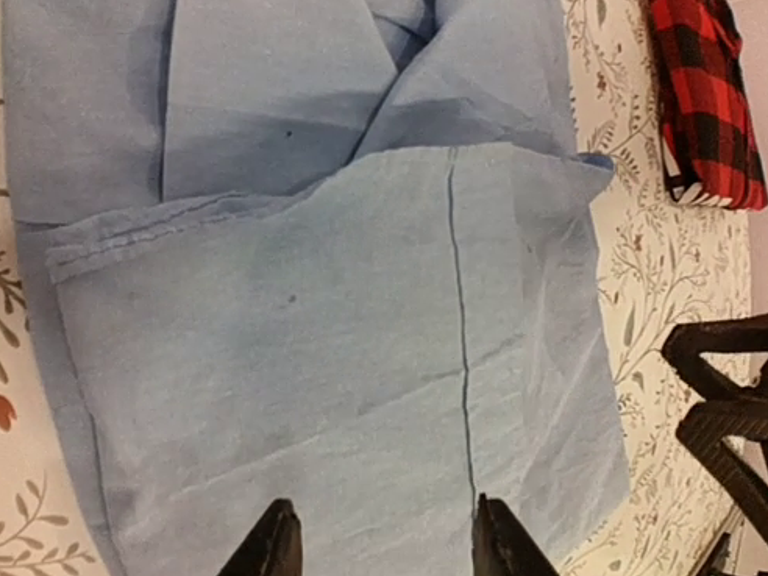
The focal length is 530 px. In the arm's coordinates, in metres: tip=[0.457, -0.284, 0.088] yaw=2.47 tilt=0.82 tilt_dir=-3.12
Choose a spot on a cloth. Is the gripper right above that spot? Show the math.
Cloth: pixel (258, 369)
Spot straight below the gripper: (242, 436)
Error right in the picture ~ 0.006 m
Error up in the picture ~ 0.020 m
Picture right, in the arm's axes = (cos(yaw), sin(yaw)) = (cos(2.47), sin(2.47)) = (-0.783, 0.622)
Picture up, in the arm's axes = (-sin(yaw), cos(yaw)) = (-0.622, -0.783)
Move = error right * picture right + error up * picture up = 0.006 * (-0.783, 0.622) + 0.020 * (-0.622, -0.783) = (-0.017, -0.012) m
New position = tip + move = (0.457, -0.284) + (-0.017, -0.012) = (0.440, -0.296) m
Distance to move = sqrt((-0.017)**2 + (-0.012)**2) = 0.021 m
Lined up (within 0.02 m)? 0.021 >= 0.02, so no
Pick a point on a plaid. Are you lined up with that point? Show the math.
Plaid: pixel (712, 166)
Spot straight below the gripper: (242, 436)
Error right in the picture ~ 0.355 m
Error up in the picture ~ 0.127 m
Picture right, in the arm's axes = (cos(yaw), sin(yaw)) = (cos(2.47), sin(2.47)) = (-0.783, 0.622)
Picture up, in the arm's axes = (-sin(yaw), cos(yaw)) = (-0.622, -0.783)
Move = error right * picture right + error up * picture up = 0.355 * (-0.783, 0.622) + 0.127 * (-0.622, -0.783) = (-0.357, 0.121) m
New position = tip + move = (0.457, -0.284) + (-0.357, 0.121) = (0.100, -0.163) m
Distance to move = sqrt((-0.357)**2 + 0.121**2) = 0.377 m
Lined up (within 0.02 m)? 0.377 >= 0.02, so no
